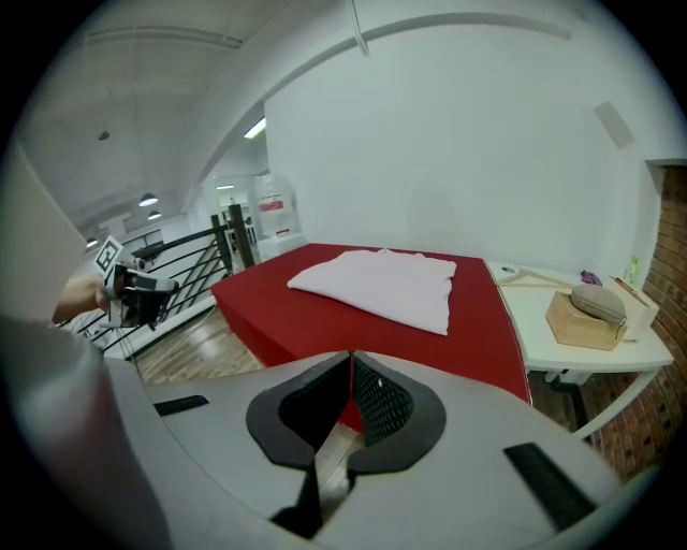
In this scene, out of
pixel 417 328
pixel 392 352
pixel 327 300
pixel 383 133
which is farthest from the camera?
pixel 383 133

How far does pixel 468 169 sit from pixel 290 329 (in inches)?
37.39

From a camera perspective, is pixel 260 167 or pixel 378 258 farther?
pixel 260 167

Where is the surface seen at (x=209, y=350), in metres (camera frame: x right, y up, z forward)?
(-1.338, -0.736, 1.170)

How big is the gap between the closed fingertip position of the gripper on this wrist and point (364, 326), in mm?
284

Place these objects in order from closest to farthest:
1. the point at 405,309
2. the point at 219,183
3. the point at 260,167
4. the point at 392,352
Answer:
1. the point at 392,352
2. the point at 405,309
3. the point at 219,183
4. the point at 260,167

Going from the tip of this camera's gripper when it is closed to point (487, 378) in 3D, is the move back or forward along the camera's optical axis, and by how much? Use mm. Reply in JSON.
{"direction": "forward", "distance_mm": 98}

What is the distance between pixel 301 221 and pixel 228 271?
6.267 ft

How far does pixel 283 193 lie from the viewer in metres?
1.050

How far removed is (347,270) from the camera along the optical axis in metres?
0.663

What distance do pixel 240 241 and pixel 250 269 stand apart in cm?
166.6

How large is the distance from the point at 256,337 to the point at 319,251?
666mm

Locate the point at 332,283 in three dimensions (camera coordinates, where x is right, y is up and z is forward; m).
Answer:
(-0.065, -0.034, 0.570)

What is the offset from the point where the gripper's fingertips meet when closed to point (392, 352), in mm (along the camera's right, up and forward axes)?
(89, -104, 191)

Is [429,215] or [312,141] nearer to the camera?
[429,215]

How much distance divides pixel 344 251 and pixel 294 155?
85.4 cm

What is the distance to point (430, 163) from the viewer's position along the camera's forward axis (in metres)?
0.653

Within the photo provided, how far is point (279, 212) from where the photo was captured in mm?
1054

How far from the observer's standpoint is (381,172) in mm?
793

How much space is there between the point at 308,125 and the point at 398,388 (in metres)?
1.382

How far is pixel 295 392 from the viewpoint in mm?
61

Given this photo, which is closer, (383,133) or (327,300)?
(327,300)

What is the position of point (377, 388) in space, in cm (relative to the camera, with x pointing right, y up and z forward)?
(1.4, -6.2, 7.7)

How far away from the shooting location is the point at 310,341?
0.347m

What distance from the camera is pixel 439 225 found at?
2.450ft

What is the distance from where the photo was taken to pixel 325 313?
1.438 feet

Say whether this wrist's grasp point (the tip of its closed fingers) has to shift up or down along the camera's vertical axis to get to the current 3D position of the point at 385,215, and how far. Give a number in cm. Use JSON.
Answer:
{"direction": "up", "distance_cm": 38.1}
